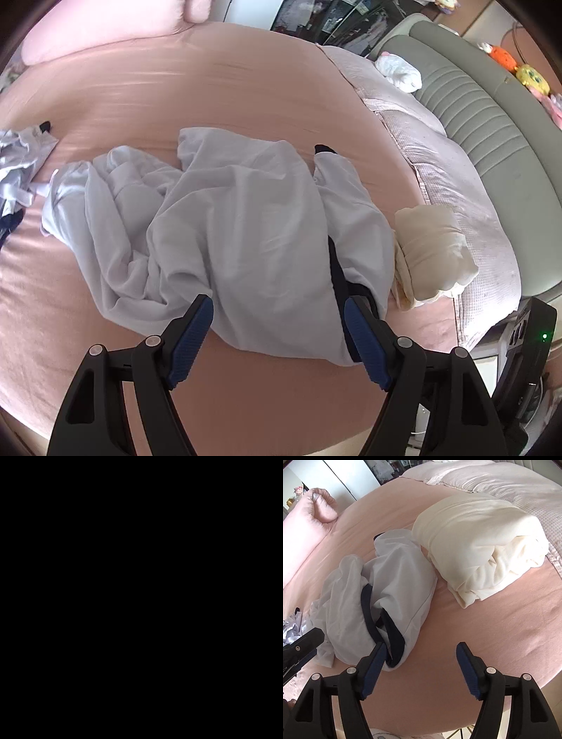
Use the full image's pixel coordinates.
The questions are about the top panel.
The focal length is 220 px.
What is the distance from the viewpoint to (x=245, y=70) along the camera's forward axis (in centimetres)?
37.1

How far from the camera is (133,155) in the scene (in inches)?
6.94

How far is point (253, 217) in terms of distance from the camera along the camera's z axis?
0.550 ft

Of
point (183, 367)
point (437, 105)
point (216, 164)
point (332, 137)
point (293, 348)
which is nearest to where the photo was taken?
point (183, 367)

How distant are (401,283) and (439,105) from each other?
33.33 inches

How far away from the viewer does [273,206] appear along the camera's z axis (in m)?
0.177

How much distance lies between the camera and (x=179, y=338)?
0.073 m

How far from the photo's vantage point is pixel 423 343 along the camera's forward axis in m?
0.220

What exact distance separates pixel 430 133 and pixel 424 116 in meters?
0.126

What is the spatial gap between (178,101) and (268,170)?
22.5cm

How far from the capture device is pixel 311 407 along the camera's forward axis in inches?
6.27

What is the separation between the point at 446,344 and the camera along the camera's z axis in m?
0.235

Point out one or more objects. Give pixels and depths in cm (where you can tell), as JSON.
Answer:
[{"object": "dark navy collar", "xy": [339, 274], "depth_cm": 17.5}, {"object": "white garment", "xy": [242, 238], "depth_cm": 15.7}, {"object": "pink bed sheet", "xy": [176, 98], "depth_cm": 26.7}, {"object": "quilted blanket", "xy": [446, 169], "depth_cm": 42.1}, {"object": "grey headboard", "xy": [491, 116]}]

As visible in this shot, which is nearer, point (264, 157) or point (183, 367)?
point (183, 367)

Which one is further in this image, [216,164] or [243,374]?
[216,164]

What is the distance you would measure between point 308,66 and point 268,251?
0.651 meters

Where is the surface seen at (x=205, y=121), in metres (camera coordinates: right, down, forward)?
(-0.102, -0.169, 0.263)

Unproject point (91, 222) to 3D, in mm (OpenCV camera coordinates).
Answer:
(-156, -15, 134)
